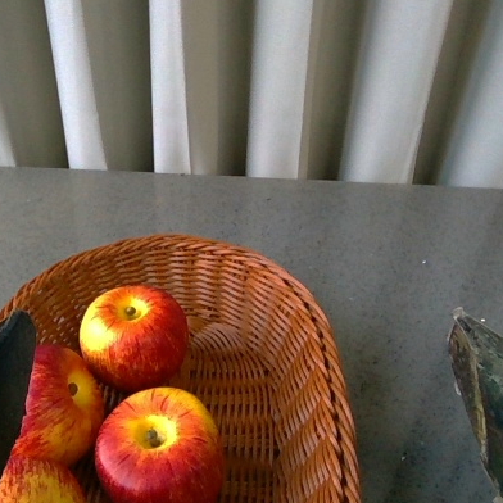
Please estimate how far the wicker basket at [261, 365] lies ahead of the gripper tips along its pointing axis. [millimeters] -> Looks like 203 mm.
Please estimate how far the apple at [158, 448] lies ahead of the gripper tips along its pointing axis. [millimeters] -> Looks like 90 mm.
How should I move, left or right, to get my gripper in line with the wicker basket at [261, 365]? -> Going by the photo, right.
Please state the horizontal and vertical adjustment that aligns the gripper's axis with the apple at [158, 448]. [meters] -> To center the apple at [158, 448] on the tool axis, the gripper moves 0.025 m to the left and 0.161 m down.
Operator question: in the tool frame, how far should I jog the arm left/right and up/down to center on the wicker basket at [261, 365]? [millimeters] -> Move the gripper 45 mm to the right and 218 mm down.
